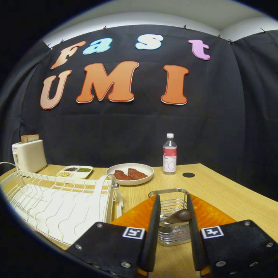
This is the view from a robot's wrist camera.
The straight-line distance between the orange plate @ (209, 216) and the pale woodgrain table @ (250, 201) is 27.8 centimetres.
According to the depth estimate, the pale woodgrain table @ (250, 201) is 19.3 centimetres from the camera.
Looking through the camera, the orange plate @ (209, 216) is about 7.5 centimetres away.
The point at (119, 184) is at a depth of 42.0 centimetres.
